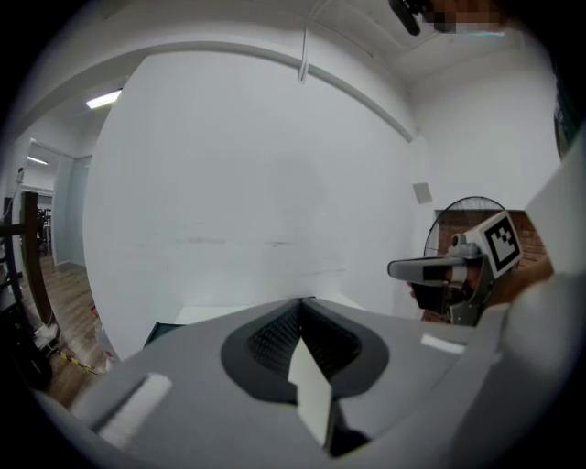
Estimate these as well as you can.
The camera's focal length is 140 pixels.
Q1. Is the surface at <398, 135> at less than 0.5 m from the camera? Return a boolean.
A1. False

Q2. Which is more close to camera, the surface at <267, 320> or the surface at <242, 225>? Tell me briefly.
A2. The surface at <267, 320>.

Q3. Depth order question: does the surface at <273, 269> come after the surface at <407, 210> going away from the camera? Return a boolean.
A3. False

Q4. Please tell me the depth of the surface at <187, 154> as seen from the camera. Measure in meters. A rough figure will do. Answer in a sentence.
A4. That's 0.41 m.

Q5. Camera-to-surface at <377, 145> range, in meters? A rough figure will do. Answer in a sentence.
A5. The depth is 0.81 m.

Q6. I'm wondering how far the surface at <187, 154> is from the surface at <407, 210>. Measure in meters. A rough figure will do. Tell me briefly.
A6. Looks like 1.55 m.

